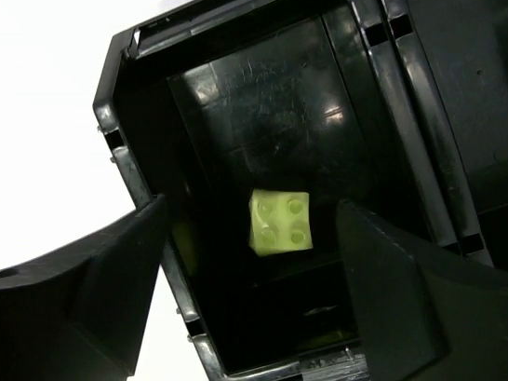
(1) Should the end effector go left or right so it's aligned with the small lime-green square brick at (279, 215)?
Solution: right
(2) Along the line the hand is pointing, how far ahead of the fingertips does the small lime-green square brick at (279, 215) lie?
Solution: 2.9 centimeters
